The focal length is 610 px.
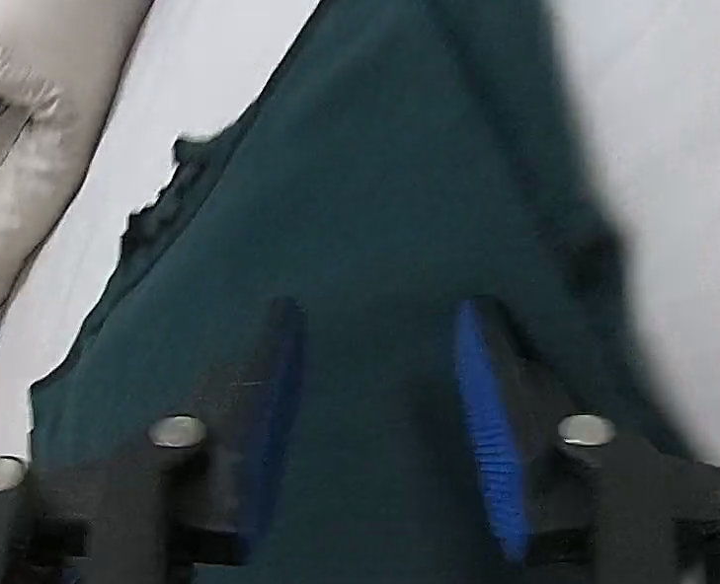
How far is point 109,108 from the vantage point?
0.756 meters

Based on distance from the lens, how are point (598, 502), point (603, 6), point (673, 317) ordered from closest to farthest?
point (598, 502), point (673, 317), point (603, 6)

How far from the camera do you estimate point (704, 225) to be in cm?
10.8

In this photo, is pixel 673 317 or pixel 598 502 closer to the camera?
pixel 598 502

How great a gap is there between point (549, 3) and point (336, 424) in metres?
0.137

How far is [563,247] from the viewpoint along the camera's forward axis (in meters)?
0.134

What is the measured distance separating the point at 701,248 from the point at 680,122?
0.030m

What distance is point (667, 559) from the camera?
58 millimetres

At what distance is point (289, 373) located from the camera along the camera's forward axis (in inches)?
4.07

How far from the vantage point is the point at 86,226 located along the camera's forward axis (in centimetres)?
58.4

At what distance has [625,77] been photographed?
132mm

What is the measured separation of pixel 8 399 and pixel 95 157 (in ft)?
1.100

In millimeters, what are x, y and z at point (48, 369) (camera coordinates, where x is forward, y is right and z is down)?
(526, -291, 86)

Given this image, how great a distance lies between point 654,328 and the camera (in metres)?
0.113

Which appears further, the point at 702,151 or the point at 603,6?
the point at 603,6

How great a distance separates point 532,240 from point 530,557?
3.24 inches

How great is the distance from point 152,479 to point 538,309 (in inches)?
3.47

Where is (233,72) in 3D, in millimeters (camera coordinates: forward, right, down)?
(370, -83, -139)

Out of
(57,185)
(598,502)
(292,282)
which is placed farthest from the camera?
(57,185)

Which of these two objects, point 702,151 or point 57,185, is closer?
point 702,151

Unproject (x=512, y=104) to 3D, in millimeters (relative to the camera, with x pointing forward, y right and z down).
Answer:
(159, 42, -51)

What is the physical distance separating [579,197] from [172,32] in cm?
58.6

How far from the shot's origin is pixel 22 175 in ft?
2.301
